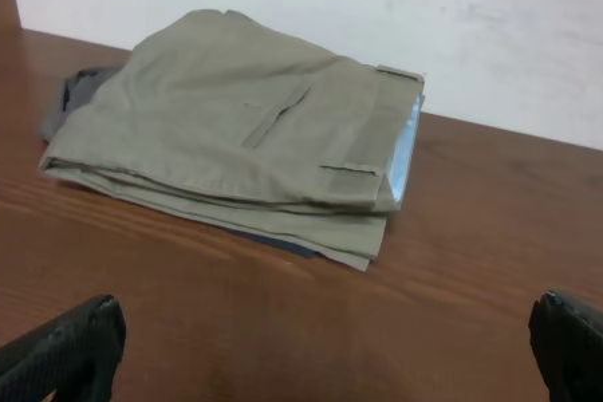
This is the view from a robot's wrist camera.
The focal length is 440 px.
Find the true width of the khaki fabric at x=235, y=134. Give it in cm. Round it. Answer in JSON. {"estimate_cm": 26}
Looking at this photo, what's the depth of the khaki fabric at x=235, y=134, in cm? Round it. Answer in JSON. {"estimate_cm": 36}
